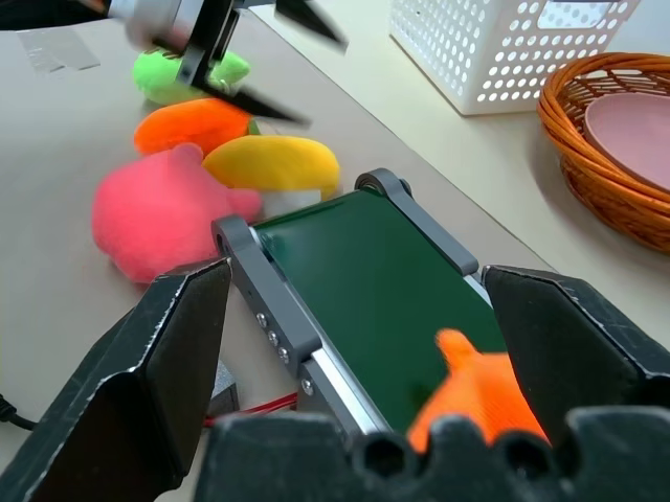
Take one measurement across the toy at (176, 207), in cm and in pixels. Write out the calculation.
Actual size ≈ 8.7 cm
Edge pixels: (94, 240), (228, 188)
Apparent size = √((228 − 94)² + (240 − 188)²) = 144 px
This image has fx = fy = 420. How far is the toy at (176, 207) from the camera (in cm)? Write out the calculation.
Distance = focal length × actual size ÷ apparent size = 420 × 8.7 ÷ 144 = 25.4 cm
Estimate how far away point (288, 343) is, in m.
0.189
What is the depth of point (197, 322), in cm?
7.5
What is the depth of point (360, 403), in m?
0.169
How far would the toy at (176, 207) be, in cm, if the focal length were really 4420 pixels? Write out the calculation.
Distance = focal length × actual size ÷ apparent size = 4420 × 8.7 ÷ 144 = 267.0 cm
